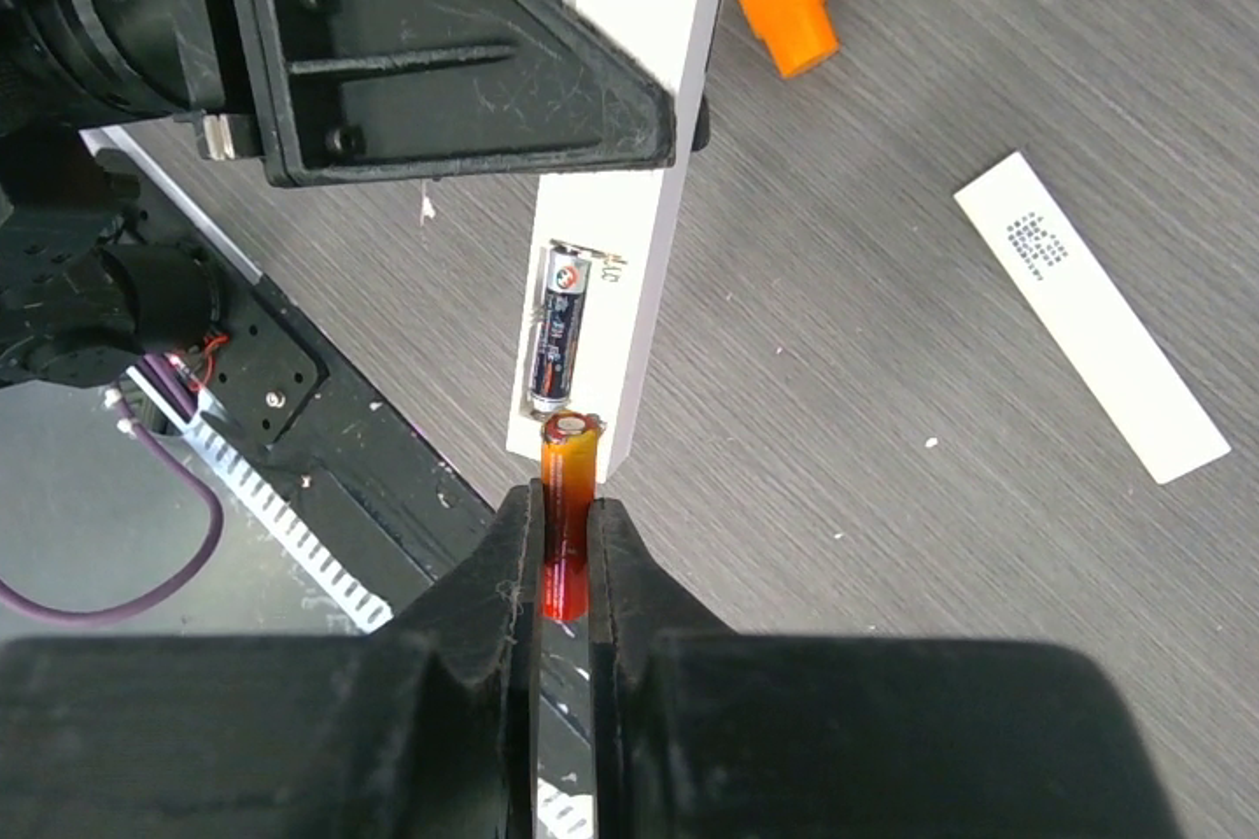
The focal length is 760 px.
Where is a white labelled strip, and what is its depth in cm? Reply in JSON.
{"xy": [1046, 258], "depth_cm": 31.2}
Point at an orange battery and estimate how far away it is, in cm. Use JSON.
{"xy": [571, 430], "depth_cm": 14.3}
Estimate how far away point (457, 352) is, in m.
0.413
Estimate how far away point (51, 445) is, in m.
0.530
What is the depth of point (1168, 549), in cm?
32.4
